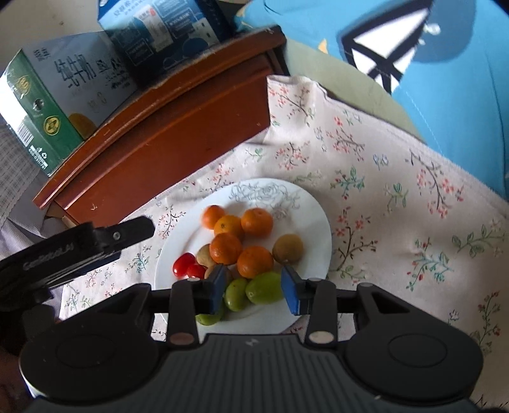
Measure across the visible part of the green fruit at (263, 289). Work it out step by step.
Real size ≈ 2.6 cm
Opposite edges: (261, 273), (265, 304)
Size in pixels = √((265 - 261)² + (304 - 273)²) = 31 px
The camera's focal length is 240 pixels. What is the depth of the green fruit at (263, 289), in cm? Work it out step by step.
Depth = focal length · real size / size in pixels = 240 · 2.6 / 31 = 20.1 cm
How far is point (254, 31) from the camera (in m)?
0.27
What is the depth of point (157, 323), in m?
0.24
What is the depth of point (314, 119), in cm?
28.4
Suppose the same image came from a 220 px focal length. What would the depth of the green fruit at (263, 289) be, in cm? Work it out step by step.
Depth = focal length · real size / size in pixels = 220 · 2.6 / 31 = 18.5 cm
